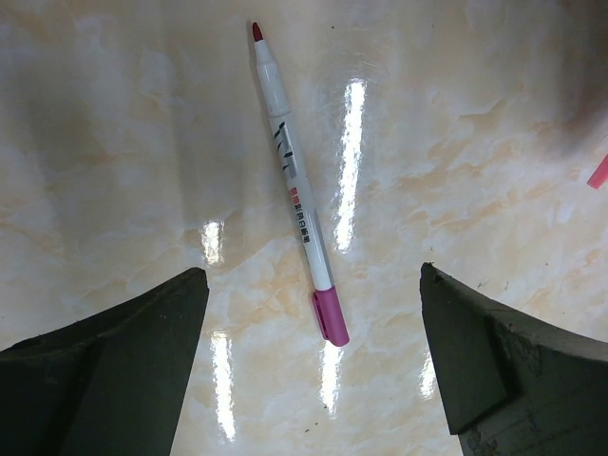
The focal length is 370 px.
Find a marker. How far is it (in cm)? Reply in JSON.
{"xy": [326, 303], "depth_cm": 20.4}
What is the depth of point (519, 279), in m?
0.255
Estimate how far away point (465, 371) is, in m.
0.100
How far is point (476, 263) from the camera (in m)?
0.236
